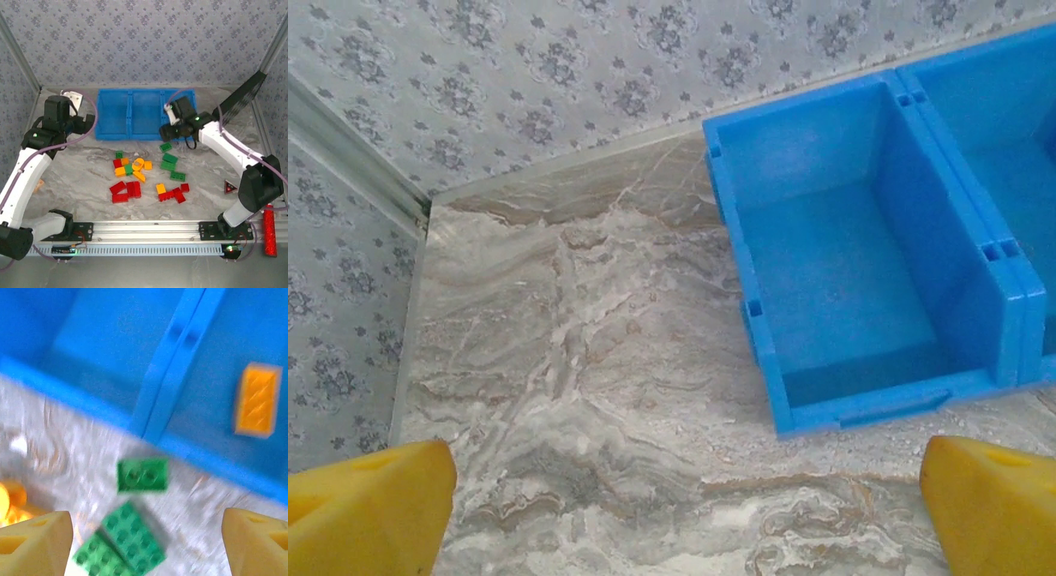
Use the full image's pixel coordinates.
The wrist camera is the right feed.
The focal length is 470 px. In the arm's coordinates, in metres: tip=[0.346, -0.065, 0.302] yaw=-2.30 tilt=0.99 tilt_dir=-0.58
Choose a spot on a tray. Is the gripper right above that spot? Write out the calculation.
Tray: at (750, 276)
Going straight down, the gripper lands at: (770, 536)
Error right in the image ≈ 0.008 m (measured parallel to the ground, though from here the point appears left of the landing spot)
Error up in the image ≈ 0.144 m
Image right, in the arm's axes = (cos(yaw), sin(yaw)) = (cos(-2.30), sin(-2.30)) = (-0.666, -0.746)
Image up, in the arm's axes = (-sin(yaw), cos(yaw)) = (0.746, -0.666)
Move = error right · image right + error up · image up = 0.008 · (-0.666, -0.746) + 0.144 · (0.746, -0.666) = (0.102, -0.102) m
Target = tip + move = (0.346, -0.065) + (0.102, -0.102) = (0.448, -0.167) m
Length of the move = √(0.102² + (-0.102)²) = 0.144 m
Lined up (within 0.02 m)? 0.144 ≥ 0.02, so no
